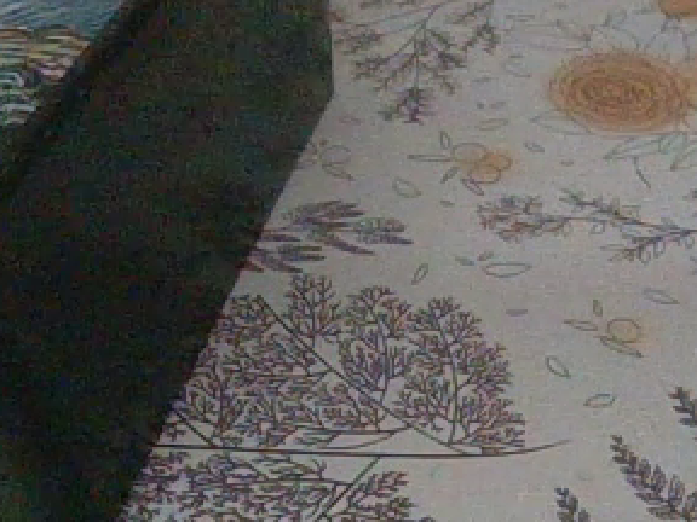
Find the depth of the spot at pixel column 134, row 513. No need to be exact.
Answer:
Close to 19 cm.
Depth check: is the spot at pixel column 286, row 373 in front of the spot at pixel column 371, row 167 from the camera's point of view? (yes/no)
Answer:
Yes.
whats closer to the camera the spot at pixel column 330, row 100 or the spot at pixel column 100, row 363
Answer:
Going with the spot at pixel column 100, row 363.
